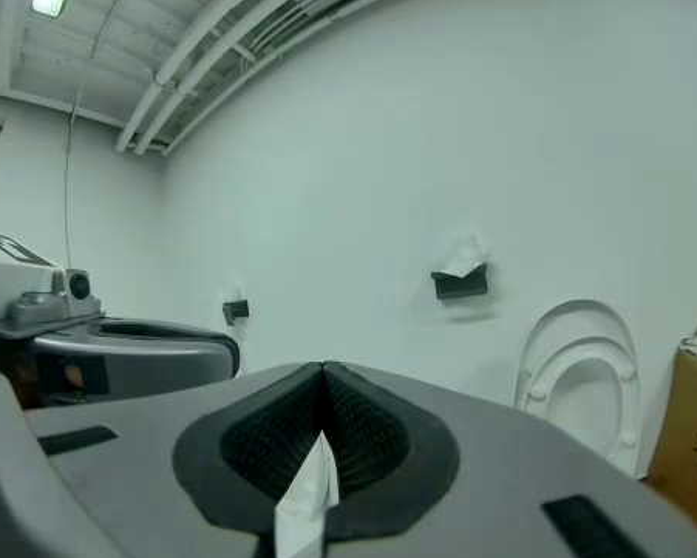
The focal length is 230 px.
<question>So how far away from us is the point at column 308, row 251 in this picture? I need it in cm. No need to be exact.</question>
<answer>About 104 cm</answer>
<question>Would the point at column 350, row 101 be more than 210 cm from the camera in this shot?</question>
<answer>No</answer>
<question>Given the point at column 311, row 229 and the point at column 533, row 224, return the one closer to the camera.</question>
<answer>The point at column 533, row 224</answer>
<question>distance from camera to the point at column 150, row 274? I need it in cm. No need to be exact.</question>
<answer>About 158 cm</answer>
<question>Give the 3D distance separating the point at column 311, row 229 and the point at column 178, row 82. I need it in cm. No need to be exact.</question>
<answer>About 141 cm</answer>
